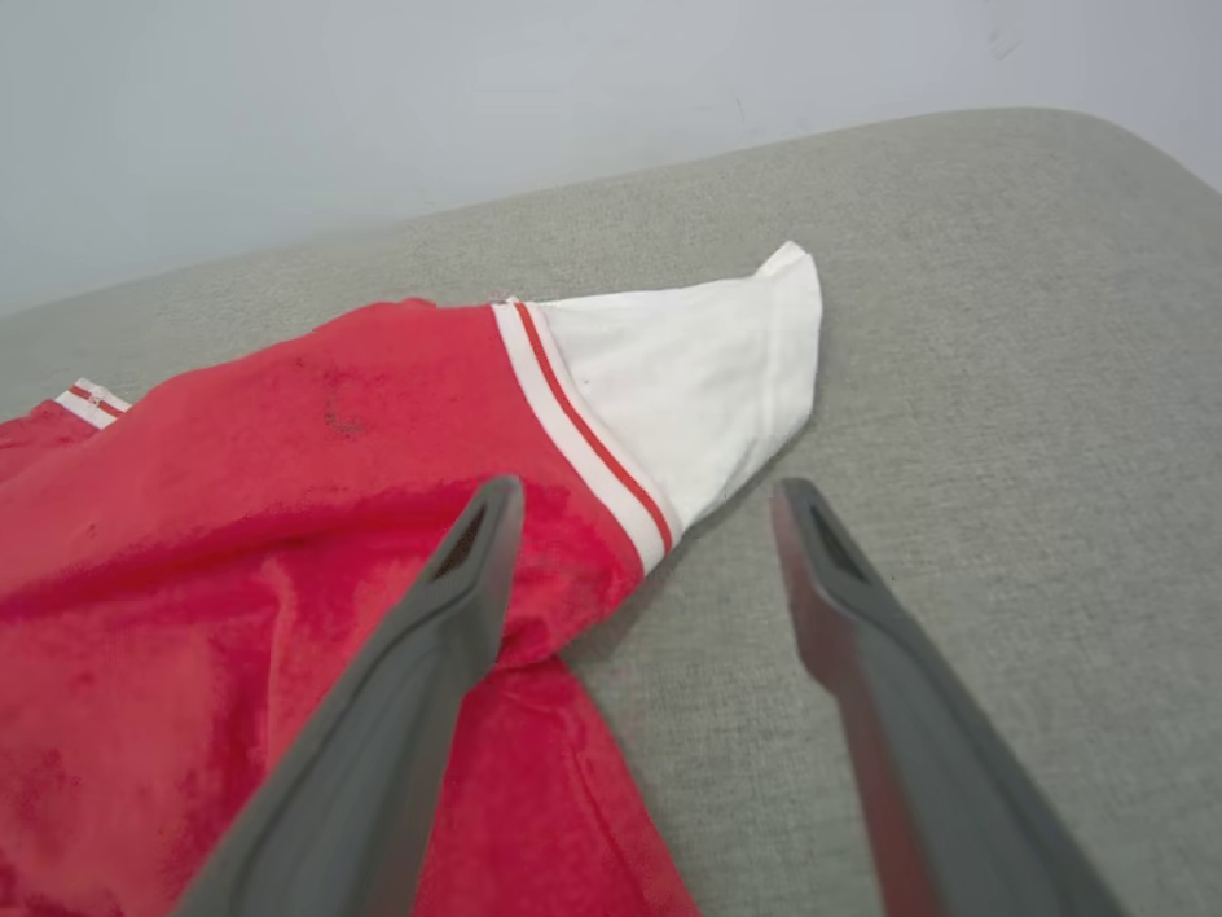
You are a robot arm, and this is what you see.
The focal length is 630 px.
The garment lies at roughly 18.6 cm from the camera.
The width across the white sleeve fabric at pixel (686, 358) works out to 7.6 cm.
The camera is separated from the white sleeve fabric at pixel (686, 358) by 21.2 cm.
